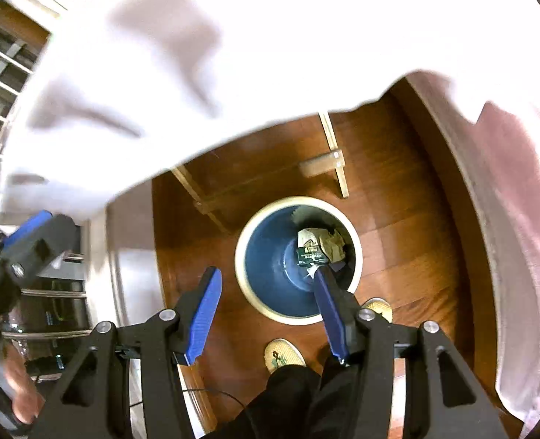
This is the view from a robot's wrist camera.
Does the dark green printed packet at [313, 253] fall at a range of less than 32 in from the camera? yes
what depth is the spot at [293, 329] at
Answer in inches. Approximately 25.4 in.
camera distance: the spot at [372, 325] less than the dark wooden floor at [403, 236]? yes
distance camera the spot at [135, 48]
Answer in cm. It's about 7.1 cm away.
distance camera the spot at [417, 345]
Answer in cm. Maybe 6.3 cm.
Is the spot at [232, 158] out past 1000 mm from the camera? no
